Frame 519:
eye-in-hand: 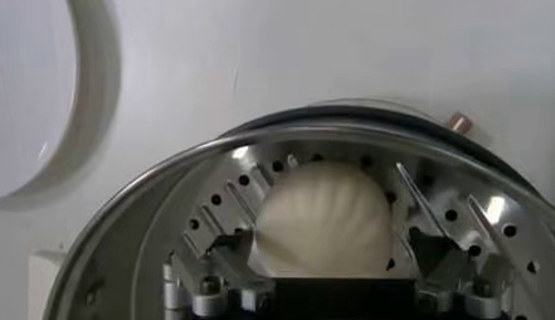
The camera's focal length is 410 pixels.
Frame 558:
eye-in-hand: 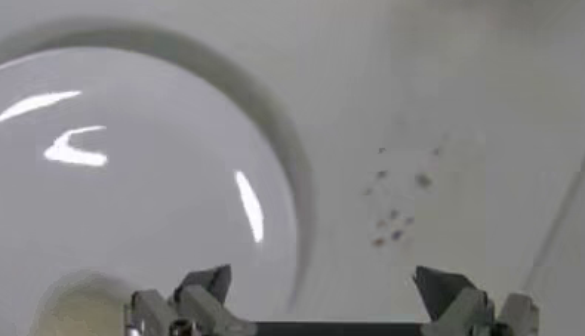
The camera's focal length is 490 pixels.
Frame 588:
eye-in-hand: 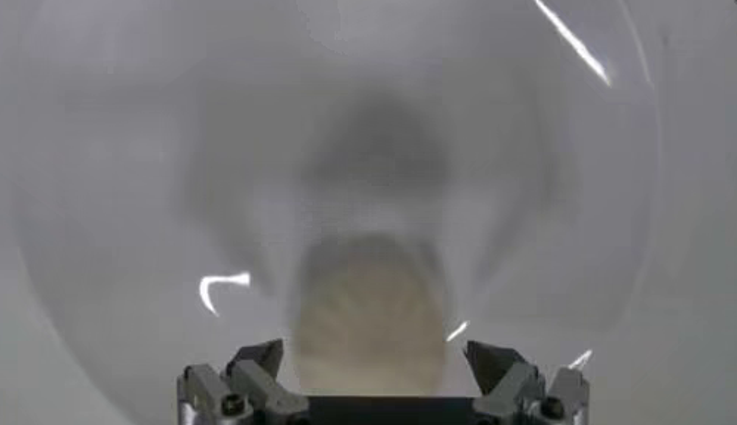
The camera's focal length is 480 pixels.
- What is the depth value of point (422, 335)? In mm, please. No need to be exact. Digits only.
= 263
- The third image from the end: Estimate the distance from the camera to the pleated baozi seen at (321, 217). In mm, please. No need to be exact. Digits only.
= 228
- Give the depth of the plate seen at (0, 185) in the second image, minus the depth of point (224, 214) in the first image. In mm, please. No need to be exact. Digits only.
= 112
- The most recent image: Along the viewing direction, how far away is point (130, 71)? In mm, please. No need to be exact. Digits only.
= 236
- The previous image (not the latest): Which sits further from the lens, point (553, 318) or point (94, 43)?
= point (553, 318)
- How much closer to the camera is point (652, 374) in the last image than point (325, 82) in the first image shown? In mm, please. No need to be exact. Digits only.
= 80
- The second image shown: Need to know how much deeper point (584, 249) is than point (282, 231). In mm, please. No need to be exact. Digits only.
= 63
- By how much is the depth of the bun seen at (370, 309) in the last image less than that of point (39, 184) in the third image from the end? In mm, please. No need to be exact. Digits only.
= 213
